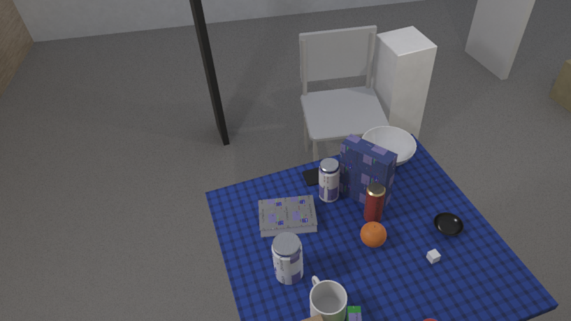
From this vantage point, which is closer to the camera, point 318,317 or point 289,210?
point 318,317

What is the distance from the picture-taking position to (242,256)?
4.125ft

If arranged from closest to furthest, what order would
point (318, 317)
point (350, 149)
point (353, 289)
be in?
1. point (318, 317)
2. point (353, 289)
3. point (350, 149)

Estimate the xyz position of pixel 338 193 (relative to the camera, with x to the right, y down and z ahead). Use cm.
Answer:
(16.7, 10.6, 137.2)

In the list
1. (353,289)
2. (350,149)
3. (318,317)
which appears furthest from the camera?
(350,149)

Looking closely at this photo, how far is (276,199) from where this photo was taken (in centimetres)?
135.6

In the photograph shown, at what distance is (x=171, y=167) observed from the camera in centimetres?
285.9

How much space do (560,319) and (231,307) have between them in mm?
1543

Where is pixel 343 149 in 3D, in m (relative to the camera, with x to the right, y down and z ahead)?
(0.171, -0.031, 1.270)

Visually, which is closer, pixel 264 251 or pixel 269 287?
pixel 269 287

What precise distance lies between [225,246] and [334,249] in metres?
0.323

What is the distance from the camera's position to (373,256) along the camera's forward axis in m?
1.231

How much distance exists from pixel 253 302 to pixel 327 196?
0.398m

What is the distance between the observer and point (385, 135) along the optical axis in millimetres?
1549

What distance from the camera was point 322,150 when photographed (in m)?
2.890

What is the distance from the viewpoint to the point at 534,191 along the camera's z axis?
8.340 ft

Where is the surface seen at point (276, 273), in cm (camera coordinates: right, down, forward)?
(-2.5, 30.7, 117.4)

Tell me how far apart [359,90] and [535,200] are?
1.193 meters

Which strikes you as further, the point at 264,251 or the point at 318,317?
the point at 264,251

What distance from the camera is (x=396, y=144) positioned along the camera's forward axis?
5.040 ft

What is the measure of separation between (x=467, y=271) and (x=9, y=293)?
224.5 centimetres

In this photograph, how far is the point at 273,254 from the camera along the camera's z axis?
43.62 inches

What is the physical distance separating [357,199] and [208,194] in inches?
19.29
